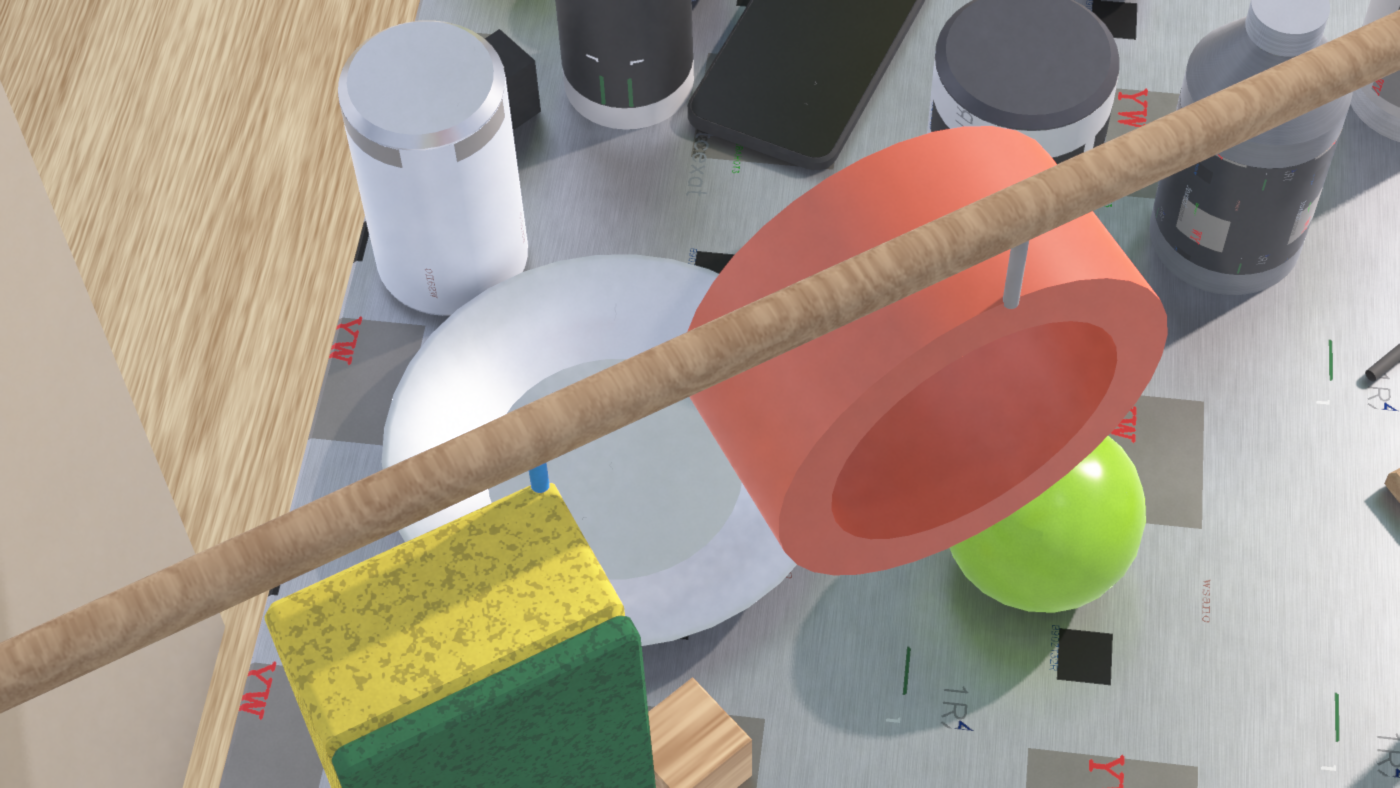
| the block near (x=697, y=742) observed depth | 86.8 centimetres |
| more distant of pixel (x=74, y=784) / pixel (x=1381, y=424) | pixel (x=74, y=784) |
| the can near (x=434, y=162) distance to camera | 92.2 centimetres |
| deeper of pixel (x=317, y=367) and the bottle near (x=1258, y=181) | pixel (x=317, y=367) |
| pixel (x=63, y=152) camera range | 221.5 centimetres |
| closer one (pixel (x=800, y=747), pixel (x=740, y=87)) | pixel (x=800, y=747) |
